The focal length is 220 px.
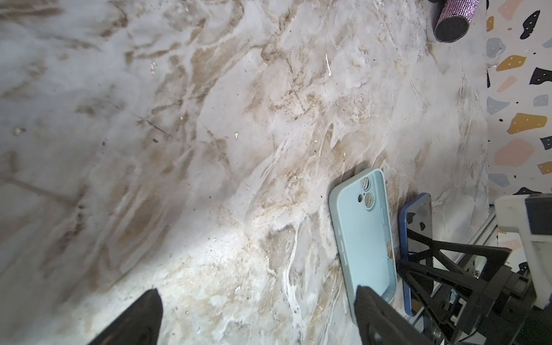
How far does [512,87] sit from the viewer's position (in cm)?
51.5

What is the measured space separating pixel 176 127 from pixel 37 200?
2.73 inches

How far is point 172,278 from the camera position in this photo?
125 mm

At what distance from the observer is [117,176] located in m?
0.107

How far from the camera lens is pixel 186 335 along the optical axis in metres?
0.130

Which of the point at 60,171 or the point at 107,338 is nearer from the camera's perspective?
the point at 107,338

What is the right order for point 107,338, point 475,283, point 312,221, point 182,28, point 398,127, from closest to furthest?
point 107,338 → point 182,28 → point 312,221 → point 475,283 → point 398,127

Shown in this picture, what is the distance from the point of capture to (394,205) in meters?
0.278

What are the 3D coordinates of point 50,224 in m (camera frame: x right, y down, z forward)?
(-0.103, 0.022, 0.092)

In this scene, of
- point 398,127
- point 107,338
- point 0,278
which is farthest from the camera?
point 398,127

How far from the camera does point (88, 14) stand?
10.0cm

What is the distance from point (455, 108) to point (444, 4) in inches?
5.70

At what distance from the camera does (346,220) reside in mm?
218

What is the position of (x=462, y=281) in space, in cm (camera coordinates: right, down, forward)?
(17.9, 9.8, 22.5)

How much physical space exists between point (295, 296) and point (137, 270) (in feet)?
0.409

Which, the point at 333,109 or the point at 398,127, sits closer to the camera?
the point at 333,109

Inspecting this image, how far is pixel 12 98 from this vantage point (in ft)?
0.278

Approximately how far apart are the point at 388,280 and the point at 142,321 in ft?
0.914

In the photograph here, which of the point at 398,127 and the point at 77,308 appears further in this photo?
the point at 398,127

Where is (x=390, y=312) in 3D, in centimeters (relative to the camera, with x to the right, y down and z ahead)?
(3.9, 4.5, 7.7)

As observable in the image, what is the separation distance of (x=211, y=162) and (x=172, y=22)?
3.05 inches

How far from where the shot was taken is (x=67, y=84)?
0.313 ft
